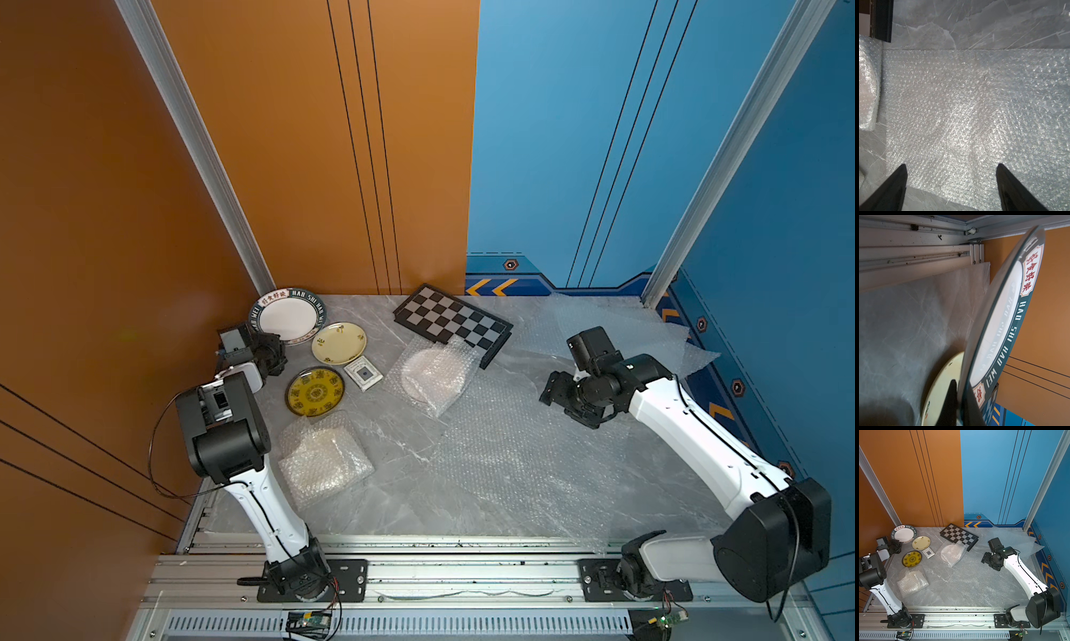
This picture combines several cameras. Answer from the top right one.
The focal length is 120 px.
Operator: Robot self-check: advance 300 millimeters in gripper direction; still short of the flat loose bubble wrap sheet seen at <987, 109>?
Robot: no
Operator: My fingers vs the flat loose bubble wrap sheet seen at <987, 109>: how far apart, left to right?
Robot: For the fingers to line up with the flat loose bubble wrap sheet seen at <987, 109>, the hand should shift 66 millimeters to the right.
